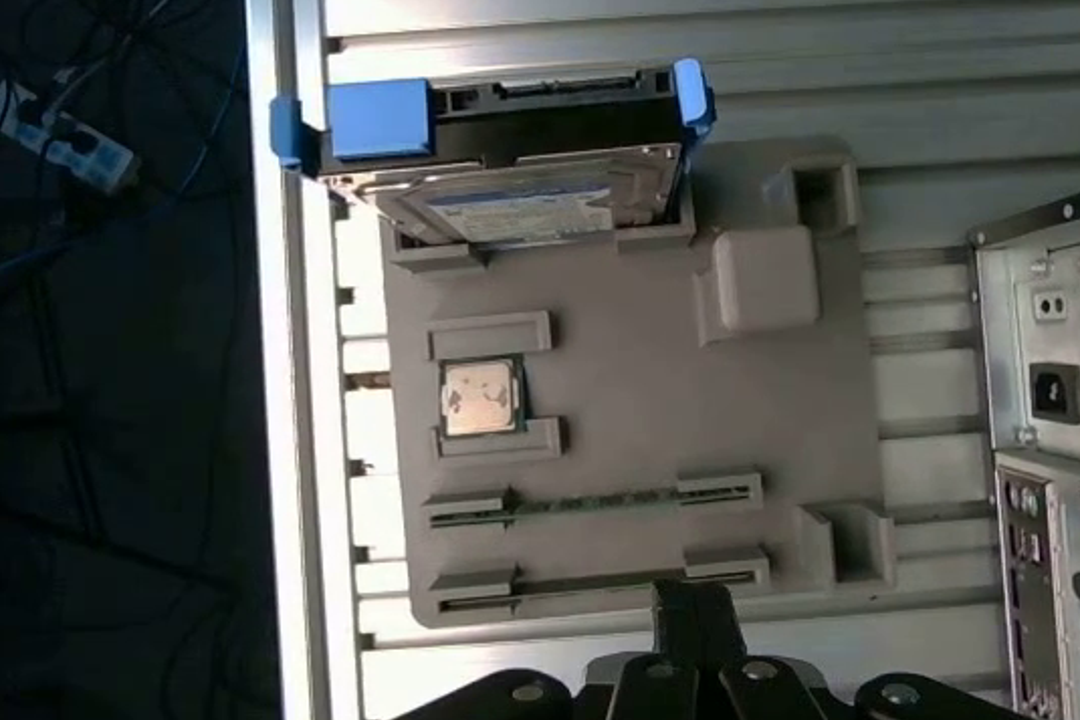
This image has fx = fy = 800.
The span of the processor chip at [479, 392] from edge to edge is 3.5 centimeters.
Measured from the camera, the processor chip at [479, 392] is 35.3 centimeters away.
